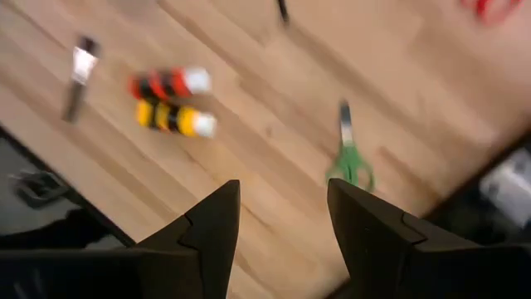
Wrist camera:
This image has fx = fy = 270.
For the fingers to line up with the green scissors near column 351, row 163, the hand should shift 3.7 in right.
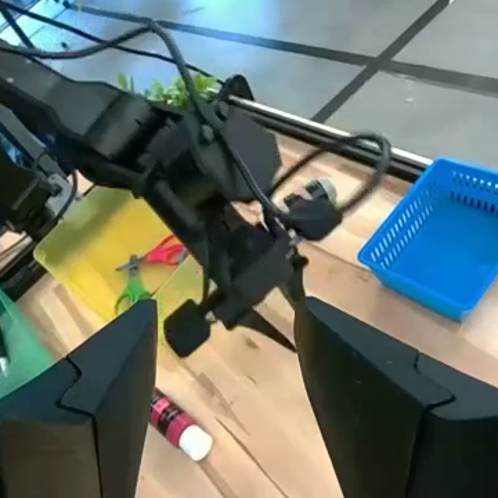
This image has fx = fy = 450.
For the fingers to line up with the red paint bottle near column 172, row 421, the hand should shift 1.3 in left.
